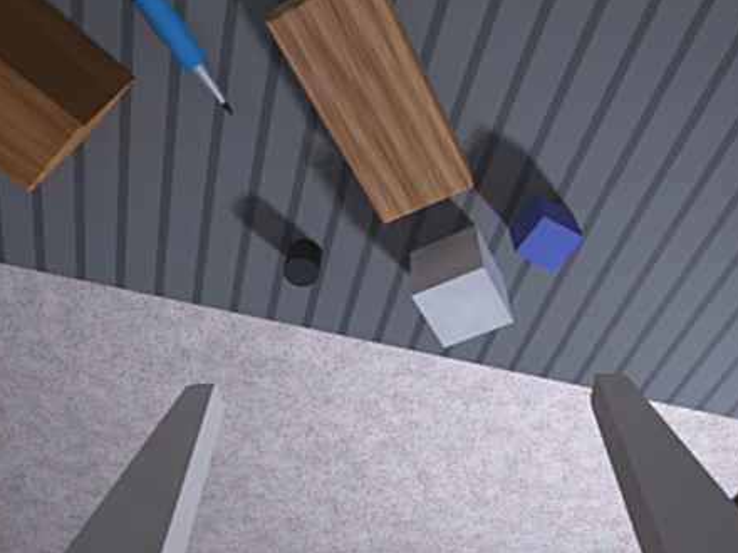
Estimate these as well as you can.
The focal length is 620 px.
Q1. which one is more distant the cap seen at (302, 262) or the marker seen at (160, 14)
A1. the cap

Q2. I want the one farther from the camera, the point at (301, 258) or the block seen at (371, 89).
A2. the point at (301, 258)

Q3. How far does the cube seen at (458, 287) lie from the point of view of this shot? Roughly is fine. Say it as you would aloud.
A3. thirty-four centimetres

